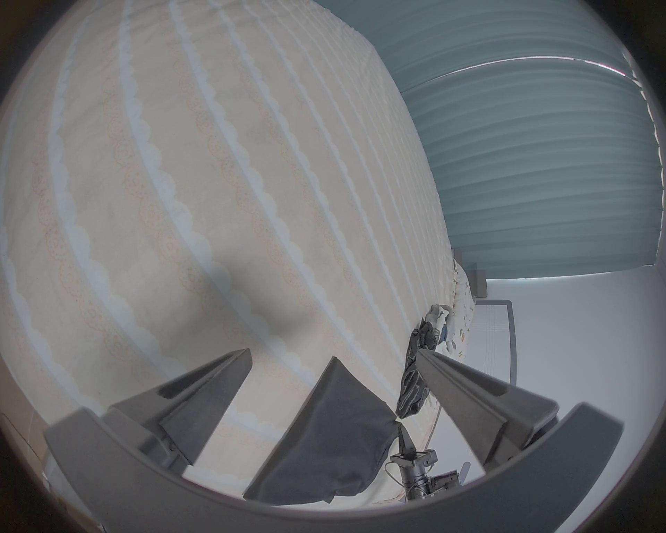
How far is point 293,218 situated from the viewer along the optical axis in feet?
0.621

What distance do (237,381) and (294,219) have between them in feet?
0.517

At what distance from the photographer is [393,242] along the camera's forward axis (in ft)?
1.224

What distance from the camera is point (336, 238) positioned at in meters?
0.239

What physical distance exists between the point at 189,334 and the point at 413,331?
48.5cm

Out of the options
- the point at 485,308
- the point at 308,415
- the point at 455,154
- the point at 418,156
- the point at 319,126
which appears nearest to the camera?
the point at 308,415

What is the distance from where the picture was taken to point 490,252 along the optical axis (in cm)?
126.2

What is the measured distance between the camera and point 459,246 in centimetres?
140.5

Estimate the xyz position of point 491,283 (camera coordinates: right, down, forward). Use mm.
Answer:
(1456, 156, 1307)

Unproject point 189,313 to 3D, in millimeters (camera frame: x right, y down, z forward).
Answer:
(-107, 35, 111)

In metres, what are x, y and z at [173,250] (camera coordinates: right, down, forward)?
(-0.116, -0.012, 0.105)

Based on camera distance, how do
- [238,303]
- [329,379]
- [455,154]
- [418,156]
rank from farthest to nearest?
[455,154]
[418,156]
[329,379]
[238,303]

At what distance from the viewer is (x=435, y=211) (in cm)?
80.2

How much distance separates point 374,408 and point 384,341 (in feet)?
0.407

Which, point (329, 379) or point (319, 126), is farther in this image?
point (319, 126)

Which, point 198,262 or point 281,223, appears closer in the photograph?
point 198,262

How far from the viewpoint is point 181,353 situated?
0.102 m

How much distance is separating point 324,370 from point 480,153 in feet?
5.020

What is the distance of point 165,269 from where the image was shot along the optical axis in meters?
0.101

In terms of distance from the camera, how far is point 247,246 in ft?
0.495

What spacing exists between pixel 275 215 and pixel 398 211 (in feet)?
1.094

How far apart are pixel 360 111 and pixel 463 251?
157.8 centimetres

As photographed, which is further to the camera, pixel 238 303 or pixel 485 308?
pixel 485 308
